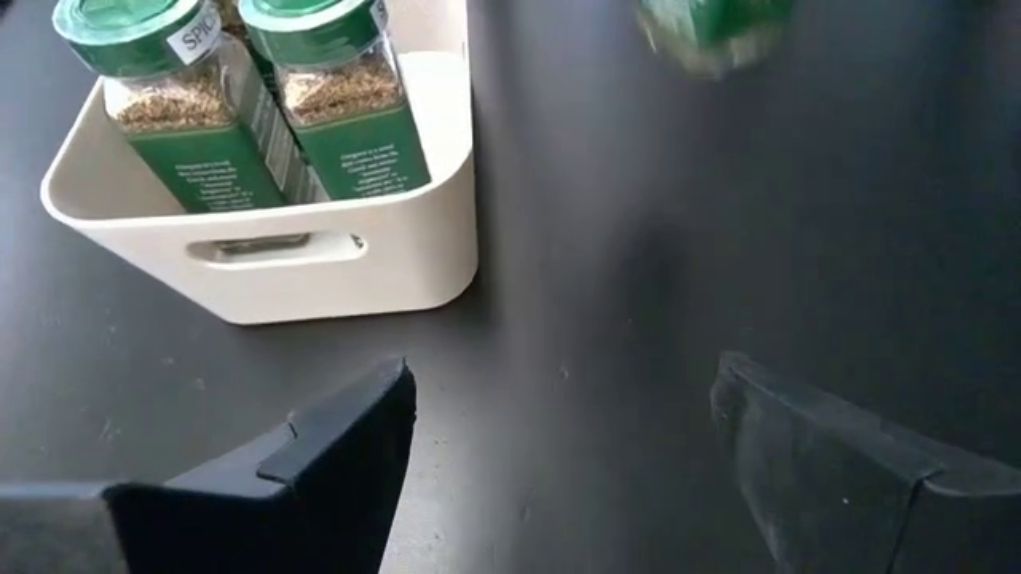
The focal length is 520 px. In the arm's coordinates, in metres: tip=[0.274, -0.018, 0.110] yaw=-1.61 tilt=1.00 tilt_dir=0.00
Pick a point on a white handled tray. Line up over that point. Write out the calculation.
White handled tray: pixel (402, 270)
Spot straight below the gripper: (562, 509)
Error right in the image ≈ -0.056 m
Error up in the image ≈ 0.073 m
Image right, in the arm's axes = (cos(yaw), sin(yaw)) = (cos(-1.61), sin(-1.61)) = (-0.039, -0.999)
Image up, in the arm's axes = (-sin(yaw), cos(yaw)) = (0.999, -0.039)
Move = error right × image right + error up × image up = -0.056 × (-0.039, -0.999) + 0.073 × (0.999, -0.039) = (0.075, 0.053) m
Target = tip + move = (0.274, -0.018) + (0.075, 0.053) = (0.349, 0.035) m
Distance to move = √(0.075² + 0.053²) = 0.092 m
Lined up already (within 0.02 m)? 0.092 ≥ 0.02, so no
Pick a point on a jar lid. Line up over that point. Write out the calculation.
Jar lid: pixel (136, 39)
Spot straight below the gripper: (562, 509)
Error right in the image ≈ -0.120 m
Error up in the image ≈ 0.100 m
Image right, in the arm's axes = (cos(yaw), sin(yaw)) = (cos(-1.61), sin(-1.61)) = (-0.039, -0.999)
Image up, in the arm's axes = (-sin(yaw), cos(yaw)) = (0.999, -0.039)
Move = error right × image right + error up × image up = -0.120 × (-0.039, -0.999) + 0.100 × (0.999, -0.039) = (0.105, 0.116) m
Target = tip + move = (0.274, -0.018) + (0.105, 0.116) = (0.379, 0.098) m
Distance to move = √(0.105² + 0.116²) = 0.156 m
Lined up already (within 0.02 m)? 0.156 ≥ 0.02, so no
